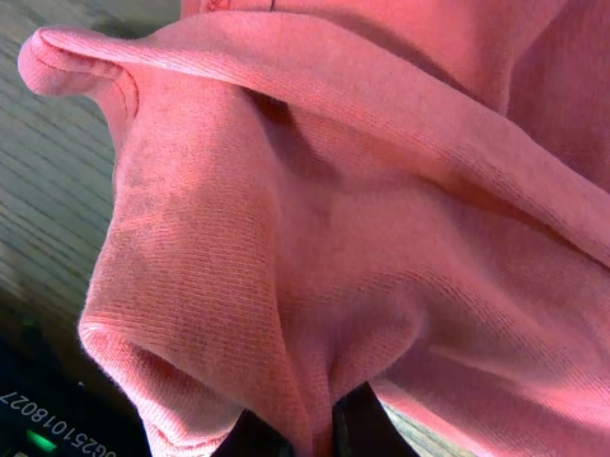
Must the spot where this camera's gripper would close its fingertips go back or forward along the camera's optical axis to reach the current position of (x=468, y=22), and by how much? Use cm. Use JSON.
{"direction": "forward", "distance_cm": 2.2}

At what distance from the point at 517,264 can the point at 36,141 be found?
164 millimetres

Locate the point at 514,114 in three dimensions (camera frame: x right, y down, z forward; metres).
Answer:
(0.063, -0.034, 0.123)

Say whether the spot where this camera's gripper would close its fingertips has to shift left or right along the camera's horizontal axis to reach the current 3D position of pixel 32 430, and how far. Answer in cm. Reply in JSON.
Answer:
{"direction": "left", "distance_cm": 9.5}

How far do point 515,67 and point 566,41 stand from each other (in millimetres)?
15

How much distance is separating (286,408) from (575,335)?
0.085 m

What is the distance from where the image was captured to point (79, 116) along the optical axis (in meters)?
0.144

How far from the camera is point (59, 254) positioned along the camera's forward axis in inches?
6.26

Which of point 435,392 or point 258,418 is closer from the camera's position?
point 258,418

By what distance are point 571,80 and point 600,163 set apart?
0.026 metres

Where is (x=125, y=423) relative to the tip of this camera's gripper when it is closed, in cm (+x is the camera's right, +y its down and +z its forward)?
(-7.2, 4.3, 6.7)

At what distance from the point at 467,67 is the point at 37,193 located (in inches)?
6.09

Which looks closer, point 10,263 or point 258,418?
point 258,418

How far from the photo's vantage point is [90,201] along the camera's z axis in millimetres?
151

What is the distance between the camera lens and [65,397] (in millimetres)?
158

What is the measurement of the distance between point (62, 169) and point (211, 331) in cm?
11.4

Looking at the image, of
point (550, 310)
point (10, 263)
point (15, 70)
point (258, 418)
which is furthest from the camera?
point (10, 263)

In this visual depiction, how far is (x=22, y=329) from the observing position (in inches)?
6.68

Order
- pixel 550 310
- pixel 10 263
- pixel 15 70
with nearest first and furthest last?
pixel 550 310 < pixel 15 70 < pixel 10 263

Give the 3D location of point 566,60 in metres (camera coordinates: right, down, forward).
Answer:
(0.075, -0.049, 0.117)

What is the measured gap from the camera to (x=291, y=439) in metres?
0.065

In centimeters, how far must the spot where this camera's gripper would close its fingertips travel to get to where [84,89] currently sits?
11.1

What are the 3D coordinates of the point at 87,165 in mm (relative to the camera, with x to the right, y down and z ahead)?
(-78, -22, 148)

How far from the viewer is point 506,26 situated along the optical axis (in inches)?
4.55

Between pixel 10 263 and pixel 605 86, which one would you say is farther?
pixel 10 263

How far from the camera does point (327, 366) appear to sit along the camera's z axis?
8.1 cm

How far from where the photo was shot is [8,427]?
14.3cm
